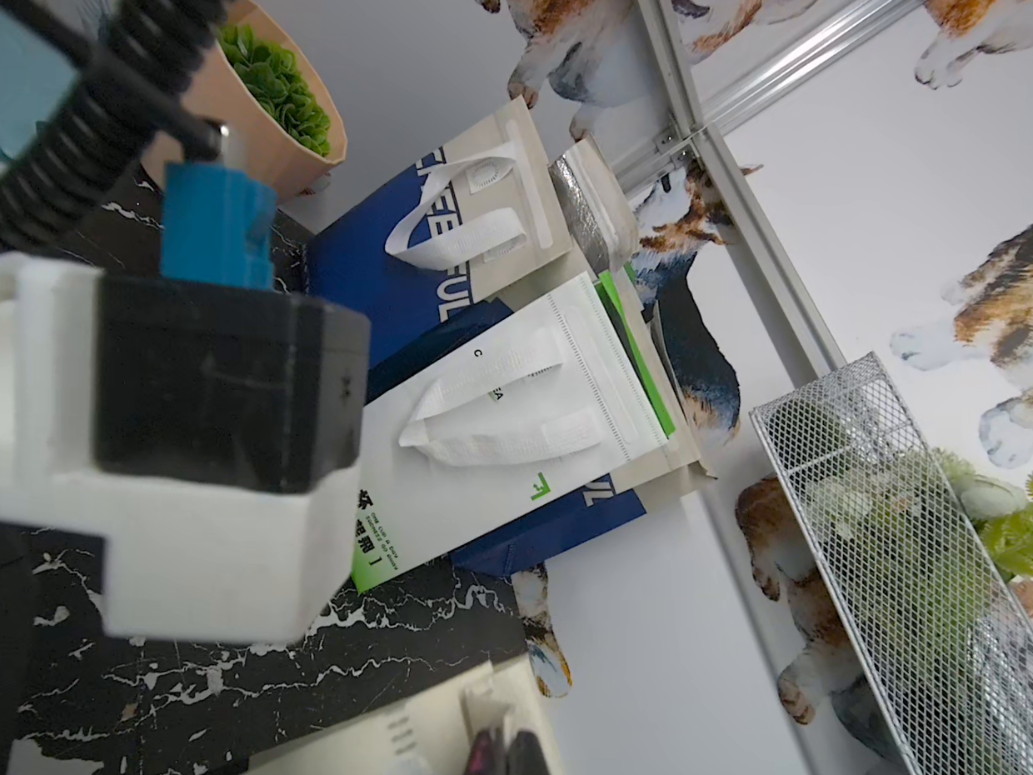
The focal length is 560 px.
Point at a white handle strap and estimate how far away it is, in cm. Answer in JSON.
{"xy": [493, 230], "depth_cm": 42.8}
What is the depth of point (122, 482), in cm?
6.9
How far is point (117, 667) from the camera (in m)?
0.290
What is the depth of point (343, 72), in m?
0.547
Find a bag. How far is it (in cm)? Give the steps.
Position in the image: (526, 414)
Edges: (441, 359), (517, 517)
Apparent size = sqrt((517 - 441)^2 + (517 - 359)^2) = 175 px
Physical size: about 11.7 cm
Depth = focal length * physical size / apparent size = 560 * 11.7 / 175 = 37.4 cm
